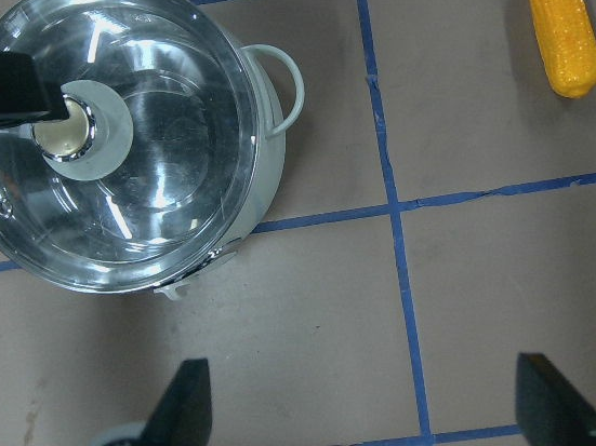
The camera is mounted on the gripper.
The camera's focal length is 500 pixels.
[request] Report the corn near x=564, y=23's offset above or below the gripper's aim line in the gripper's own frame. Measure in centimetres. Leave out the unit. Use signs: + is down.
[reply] -17.8
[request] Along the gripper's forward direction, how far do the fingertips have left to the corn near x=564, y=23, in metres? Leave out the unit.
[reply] 0.303
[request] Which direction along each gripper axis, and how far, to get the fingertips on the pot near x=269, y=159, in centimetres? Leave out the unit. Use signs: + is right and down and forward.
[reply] (-5.7, -5.7, 26.7)
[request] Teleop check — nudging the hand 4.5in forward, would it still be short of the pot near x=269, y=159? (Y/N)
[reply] Y
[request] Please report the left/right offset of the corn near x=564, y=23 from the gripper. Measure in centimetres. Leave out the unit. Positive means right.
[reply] 20.3
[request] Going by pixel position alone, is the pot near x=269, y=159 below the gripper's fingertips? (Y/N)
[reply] N
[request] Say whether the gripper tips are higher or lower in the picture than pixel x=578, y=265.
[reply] lower
